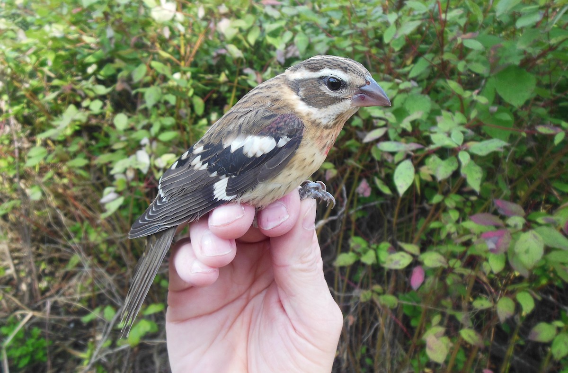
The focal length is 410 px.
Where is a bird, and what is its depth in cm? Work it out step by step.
Location: (254, 155)
Edges: (122, 307), (361, 64)
Size in pixels = sqrt((361 - 122)**2 + (307 - 64)**2) = 341 px
True size ~ 16.2 cm
Depth = focal length * true size / size in pixels = 410 * 16.2 / 341 = 19.5 cm
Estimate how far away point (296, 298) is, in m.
0.188
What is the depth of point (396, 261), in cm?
21.2
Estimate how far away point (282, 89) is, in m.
0.208
